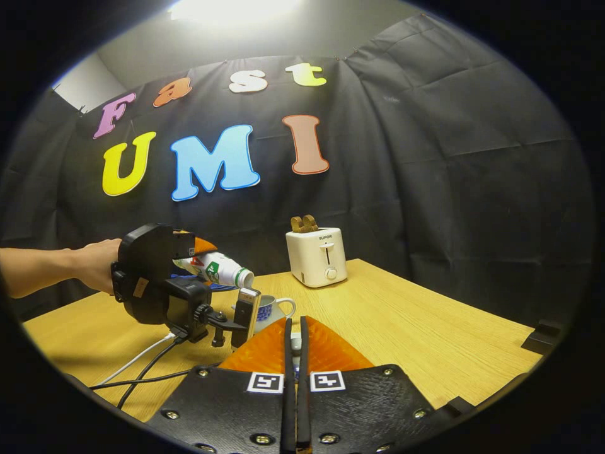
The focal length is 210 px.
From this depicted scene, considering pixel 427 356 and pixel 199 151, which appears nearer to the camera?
pixel 427 356

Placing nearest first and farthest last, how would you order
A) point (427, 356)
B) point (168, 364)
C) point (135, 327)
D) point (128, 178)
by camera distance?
1. point (427, 356)
2. point (168, 364)
3. point (135, 327)
4. point (128, 178)

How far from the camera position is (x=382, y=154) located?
28.54 inches

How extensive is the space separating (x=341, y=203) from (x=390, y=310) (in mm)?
572

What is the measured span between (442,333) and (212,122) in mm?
1044

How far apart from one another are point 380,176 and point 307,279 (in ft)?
1.75

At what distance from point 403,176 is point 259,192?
0.54m

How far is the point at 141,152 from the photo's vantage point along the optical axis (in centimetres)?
61.4

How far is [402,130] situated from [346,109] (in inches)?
13.27

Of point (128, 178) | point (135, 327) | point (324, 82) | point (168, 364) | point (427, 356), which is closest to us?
point (427, 356)

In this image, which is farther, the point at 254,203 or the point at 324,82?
the point at 324,82

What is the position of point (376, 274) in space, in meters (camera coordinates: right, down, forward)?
(0.207, 0.147, 0.517)

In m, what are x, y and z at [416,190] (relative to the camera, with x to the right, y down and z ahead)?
(0.393, -0.142, 0.600)

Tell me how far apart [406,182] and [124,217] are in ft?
3.71

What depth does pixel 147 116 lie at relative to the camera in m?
0.64

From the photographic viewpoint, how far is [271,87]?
787 millimetres

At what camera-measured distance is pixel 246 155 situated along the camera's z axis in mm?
733

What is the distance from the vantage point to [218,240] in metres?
0.70

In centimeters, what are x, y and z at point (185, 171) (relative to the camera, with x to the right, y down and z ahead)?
(-46.0, -25.4, 67.6)

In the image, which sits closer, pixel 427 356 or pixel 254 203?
pixel 427 356

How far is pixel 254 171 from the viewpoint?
73.7 centimetres

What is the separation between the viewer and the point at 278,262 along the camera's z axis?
746 mm

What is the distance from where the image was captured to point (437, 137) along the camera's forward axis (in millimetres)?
498
